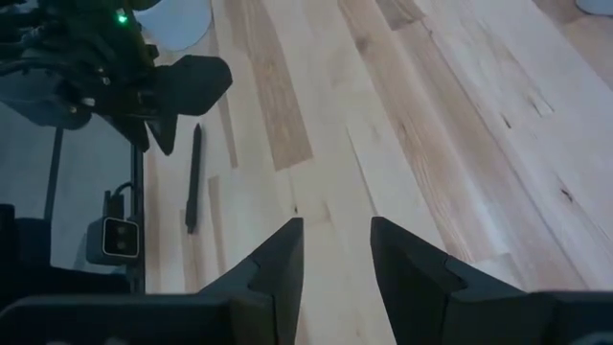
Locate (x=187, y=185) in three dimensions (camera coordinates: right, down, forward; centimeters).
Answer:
(-15.0, 1.5, 38.6)

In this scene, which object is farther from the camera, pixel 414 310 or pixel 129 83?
pixel 129 83

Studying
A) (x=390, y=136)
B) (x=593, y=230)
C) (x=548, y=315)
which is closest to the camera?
(x=548, y=315)

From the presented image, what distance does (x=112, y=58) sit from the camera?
22.3 cm

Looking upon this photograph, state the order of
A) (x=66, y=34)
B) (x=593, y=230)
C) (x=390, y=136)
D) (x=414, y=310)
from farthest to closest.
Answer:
(x=390, y=136) > (x=593, y=230) > (x=66, y=34) > (x=414, y=310)

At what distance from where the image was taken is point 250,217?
0.338m

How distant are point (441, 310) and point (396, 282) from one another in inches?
0.89

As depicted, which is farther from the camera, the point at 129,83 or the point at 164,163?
the point at 164,163

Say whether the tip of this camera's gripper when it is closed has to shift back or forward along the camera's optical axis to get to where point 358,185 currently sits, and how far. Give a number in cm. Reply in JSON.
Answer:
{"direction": "forward", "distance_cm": 20.0}

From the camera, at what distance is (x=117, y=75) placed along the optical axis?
22.9 centimetres

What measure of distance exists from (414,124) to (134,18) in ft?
0.853

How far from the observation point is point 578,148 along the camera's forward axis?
0.255 metres

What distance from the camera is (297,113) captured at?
366 mm

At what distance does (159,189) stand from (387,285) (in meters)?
0.377

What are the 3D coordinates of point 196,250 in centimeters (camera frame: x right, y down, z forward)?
(-12.4, 8.6, 34.7)

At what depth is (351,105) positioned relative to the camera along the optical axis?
34.5 cm

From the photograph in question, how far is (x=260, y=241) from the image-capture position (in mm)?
324

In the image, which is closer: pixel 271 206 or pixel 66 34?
pixel 66 34

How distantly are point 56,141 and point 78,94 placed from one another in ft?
7.323

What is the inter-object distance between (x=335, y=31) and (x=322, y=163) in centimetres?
18.0

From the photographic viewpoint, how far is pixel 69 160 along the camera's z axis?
1821mm

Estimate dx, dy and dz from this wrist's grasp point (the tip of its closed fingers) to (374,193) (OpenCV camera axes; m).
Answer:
(0.055, 0.000, 0.192)

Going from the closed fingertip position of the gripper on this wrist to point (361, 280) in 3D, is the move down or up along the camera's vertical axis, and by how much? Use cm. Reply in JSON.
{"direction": "down", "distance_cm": 7.7}

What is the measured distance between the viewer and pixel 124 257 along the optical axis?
354 millimetres

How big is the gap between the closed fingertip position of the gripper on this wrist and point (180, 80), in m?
0.203

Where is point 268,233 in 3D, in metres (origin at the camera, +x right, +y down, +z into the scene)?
(-0.040, 0.062, 0.324)

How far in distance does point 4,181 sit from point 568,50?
9.016ft
